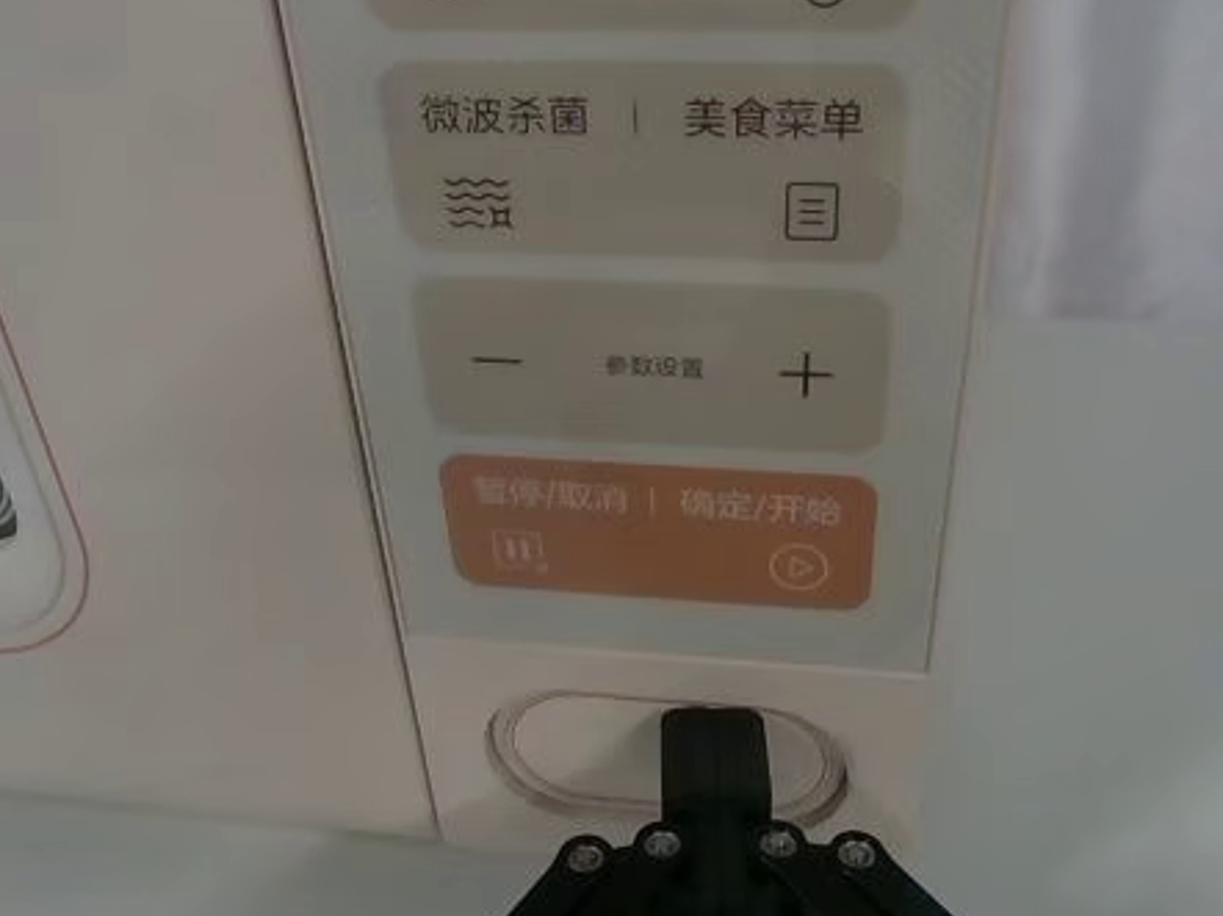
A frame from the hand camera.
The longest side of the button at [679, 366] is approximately 2 inches.
